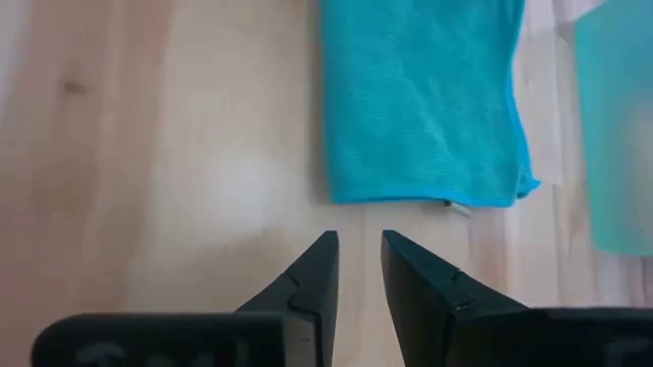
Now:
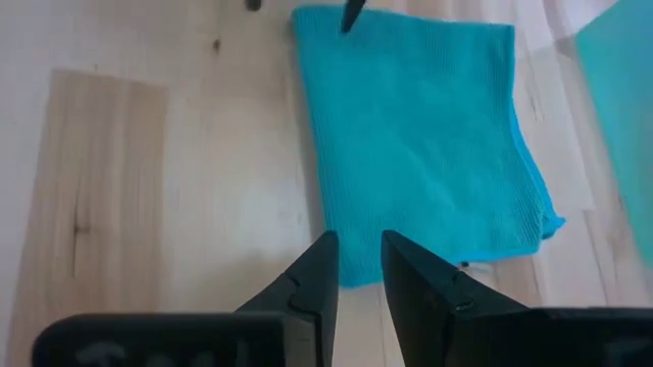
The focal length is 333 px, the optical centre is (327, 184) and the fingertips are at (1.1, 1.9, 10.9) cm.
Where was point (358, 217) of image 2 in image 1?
[360, 143]
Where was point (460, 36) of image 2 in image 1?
out of view
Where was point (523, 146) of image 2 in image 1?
[514, 108]
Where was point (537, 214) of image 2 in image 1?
[516, 170]
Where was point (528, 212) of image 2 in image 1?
[508, 167]
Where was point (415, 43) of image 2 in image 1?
out of view
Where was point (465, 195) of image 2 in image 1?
[458, 142]
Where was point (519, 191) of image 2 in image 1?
[504, 148]
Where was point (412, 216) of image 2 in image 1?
[408, 153]
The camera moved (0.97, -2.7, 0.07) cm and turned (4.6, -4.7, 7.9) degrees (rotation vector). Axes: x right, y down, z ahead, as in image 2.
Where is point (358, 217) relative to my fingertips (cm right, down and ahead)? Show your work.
Same point in image 1: (360, 143)
Lens distortion: small
With the camera's turn undone = (360, 143) rotated by (-4.6, 4.7, -7.9) degrees = (383, 164)
Shift in y = 164 − 217 = -53 px
Pixels from centre = 164 − 184 = -20 px
Depth = (focal length × move down − pixels from centre × move ahead) ÷ shift = (333 × (-2.7) − (-20) × 0.07) ÷ (-53) = (-899.1 − (-1.4)) ÷ (-53) = -897.7 ÷ (-53) = 16.9 cm
Right of the camera = (x − centre x) × depth ÷ focal length = (358 − 327) × 16.9 ÷ 333 = 1.6 cm
Down from the camera = (y − centre y) × depth ÷ focal length = (217 − 184) × 16.9 ÷ 333 = 1.7 cm
Offset = (right, down, depth) − fingertips = (1.6, 1.7, 16.9) − (1.1, 1.9, 10.9) = (0.5, -0.2, 6.0) cm
Between the fingers? no
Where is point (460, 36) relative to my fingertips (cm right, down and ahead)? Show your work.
Same point in image 1: out of view, so can't triangulate
Depth ≈ 22.6 cm
Right of the camera ≈ 9.1 cm
Down from the camera ≈ -10.2 cm
Offset = (right, down, depth) − fingertips = (9.1, -10.2, 22.6) − (1.1, 1.9, 10.9) = (8.0, -12.1, 11.7) cm
Between the fingers? no
